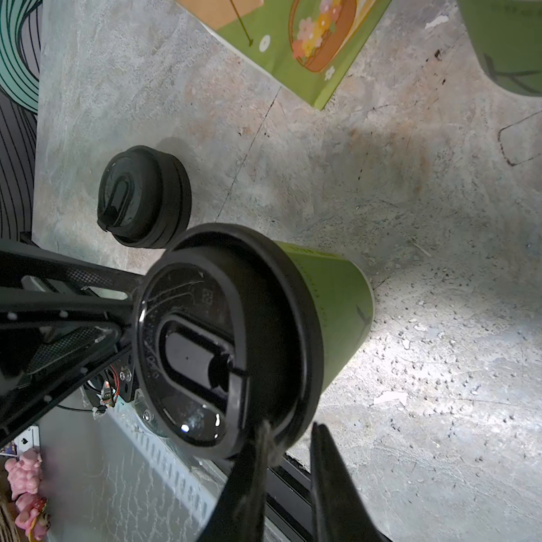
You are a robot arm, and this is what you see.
[INFO] the black lid seen at x=227, y=324 z-depth: 99 mm
[INFO] required lateral move for the black lid seen at x=227, y=324: left
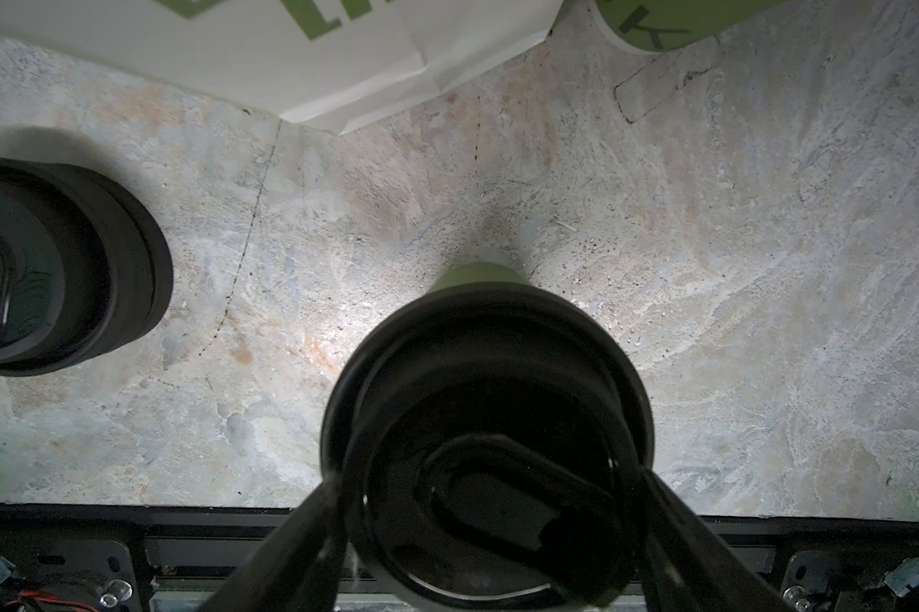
[INFO] the green cup seen at x=660, y=4 z-depth: 130 mm
[INFO] required lateral move for the green cup seen at x=660, y=4: right
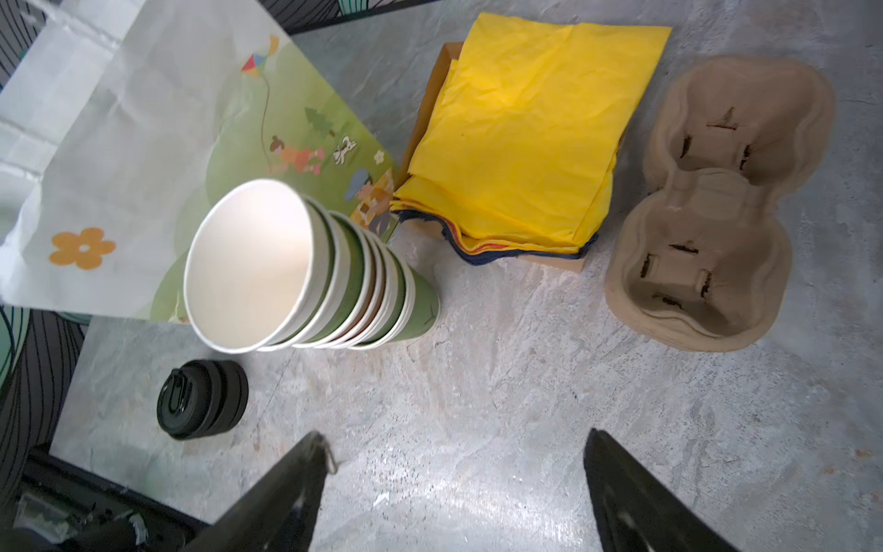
[INFO] the yellow sheet seen at x=513, y=159 z-depth: 322 mm
[INFO] required lateral move for the yellow sheet seen at x=513, y=159: right
